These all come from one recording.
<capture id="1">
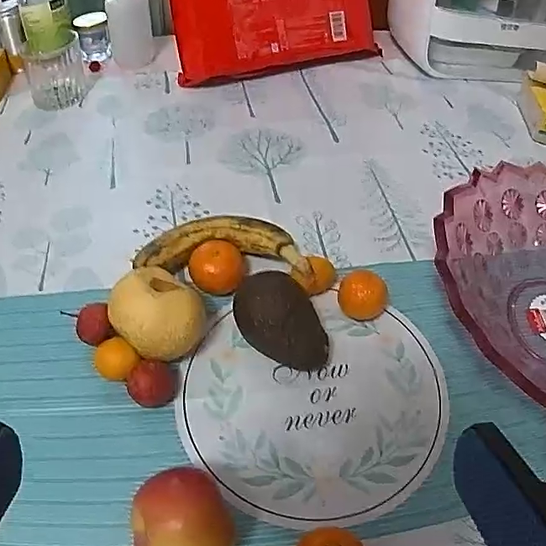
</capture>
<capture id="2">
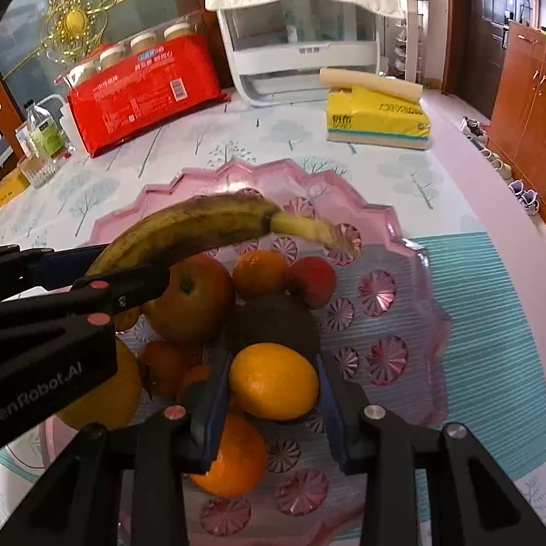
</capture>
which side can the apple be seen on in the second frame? left
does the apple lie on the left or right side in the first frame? left
